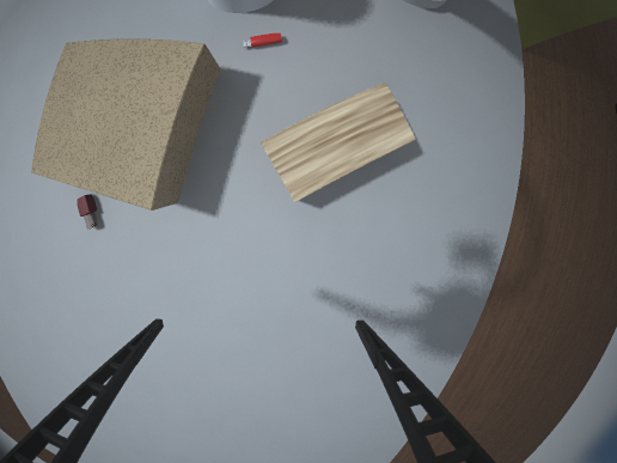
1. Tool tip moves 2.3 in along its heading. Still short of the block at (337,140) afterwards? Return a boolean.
True
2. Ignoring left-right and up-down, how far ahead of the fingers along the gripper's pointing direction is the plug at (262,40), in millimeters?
111 mm
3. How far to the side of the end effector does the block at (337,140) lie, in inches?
Right by 2.1 in
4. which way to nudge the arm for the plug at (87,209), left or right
Left
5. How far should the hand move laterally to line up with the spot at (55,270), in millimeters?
Left by 264 mm
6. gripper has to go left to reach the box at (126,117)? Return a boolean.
True
